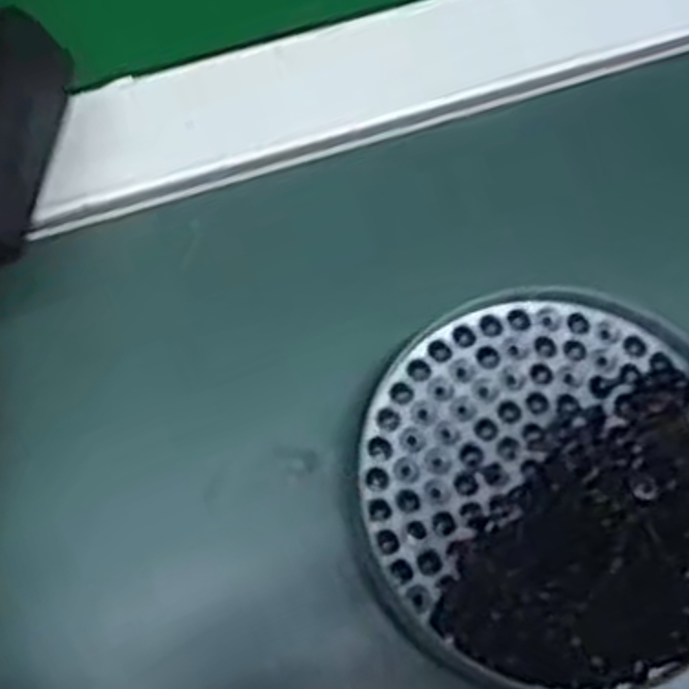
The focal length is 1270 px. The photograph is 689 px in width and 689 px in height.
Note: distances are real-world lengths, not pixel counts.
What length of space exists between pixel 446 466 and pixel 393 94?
13.2cm

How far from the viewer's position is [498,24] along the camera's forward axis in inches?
17.41

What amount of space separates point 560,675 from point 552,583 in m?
0.03

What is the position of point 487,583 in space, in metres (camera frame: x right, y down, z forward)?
(0.039, 0.066, 0.360)

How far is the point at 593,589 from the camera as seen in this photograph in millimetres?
365

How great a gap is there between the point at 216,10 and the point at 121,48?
0.10 meters

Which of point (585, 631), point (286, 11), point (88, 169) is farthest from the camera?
point (286, 11)

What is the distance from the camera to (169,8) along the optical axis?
44.75 inches

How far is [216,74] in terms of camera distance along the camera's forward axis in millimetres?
417

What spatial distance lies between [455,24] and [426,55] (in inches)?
0.61

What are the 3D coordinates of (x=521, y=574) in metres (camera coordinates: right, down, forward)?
(0.049, 0.064, 0.363)

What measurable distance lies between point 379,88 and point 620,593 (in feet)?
0.58

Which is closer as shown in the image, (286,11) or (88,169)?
(88,169)

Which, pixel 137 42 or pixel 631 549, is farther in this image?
pixel 137 42

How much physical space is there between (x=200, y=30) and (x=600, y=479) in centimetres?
86.0

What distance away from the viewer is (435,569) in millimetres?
358

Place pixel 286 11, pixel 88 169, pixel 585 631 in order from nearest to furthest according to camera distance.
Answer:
pixel 585 631
pixel 88 169
pixel 286 11

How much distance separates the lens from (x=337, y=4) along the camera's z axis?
1112mm

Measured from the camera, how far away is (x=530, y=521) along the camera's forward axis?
369mm

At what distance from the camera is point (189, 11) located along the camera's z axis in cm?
113.6

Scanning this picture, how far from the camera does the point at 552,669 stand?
35.2 centimetres

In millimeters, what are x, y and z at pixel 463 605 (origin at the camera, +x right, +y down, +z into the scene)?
(32, 72, 356)

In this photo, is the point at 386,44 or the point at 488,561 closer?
the point at 488,561
